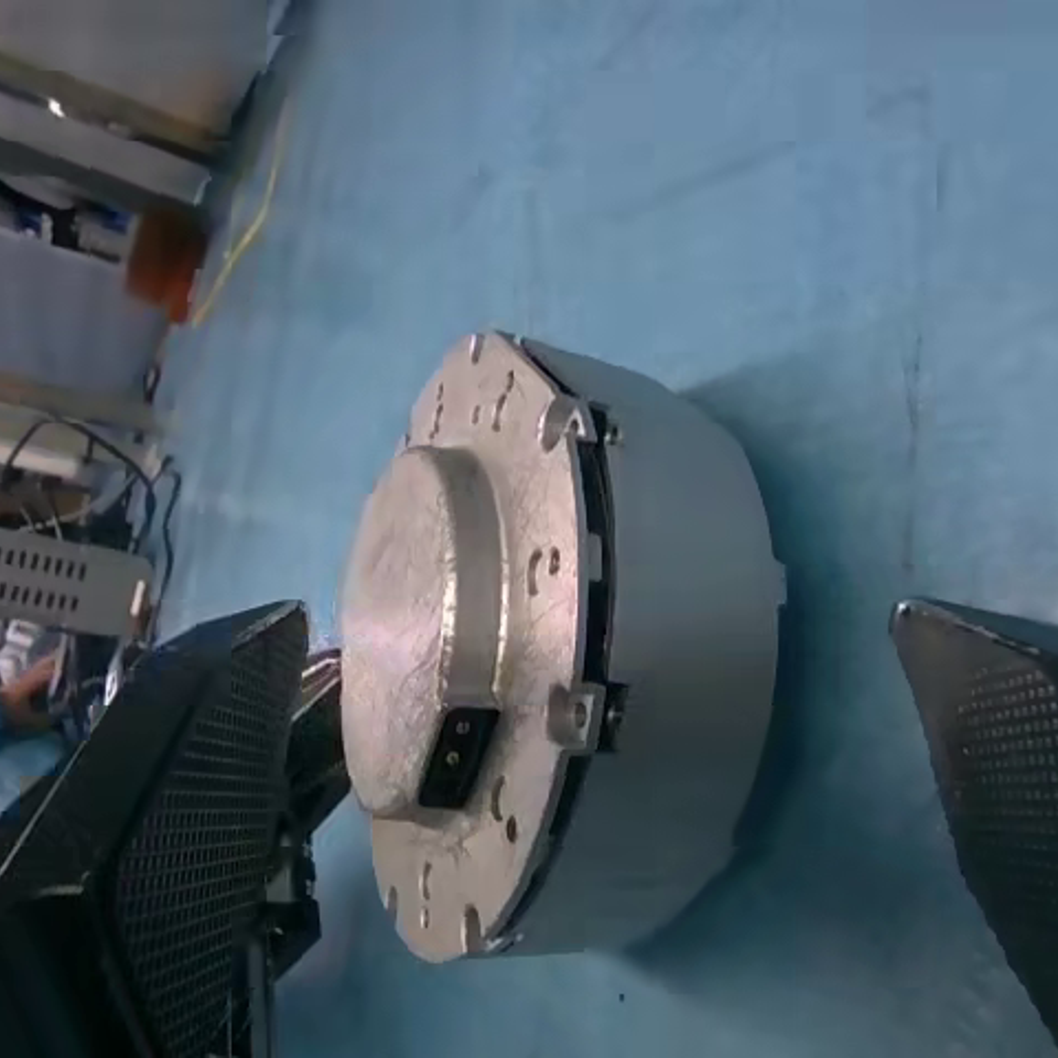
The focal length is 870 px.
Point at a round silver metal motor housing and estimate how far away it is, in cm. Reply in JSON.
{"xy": [565, 594], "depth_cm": 9.5}
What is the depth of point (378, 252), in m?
0.344
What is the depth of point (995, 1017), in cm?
8.7
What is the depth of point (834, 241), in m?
0.129
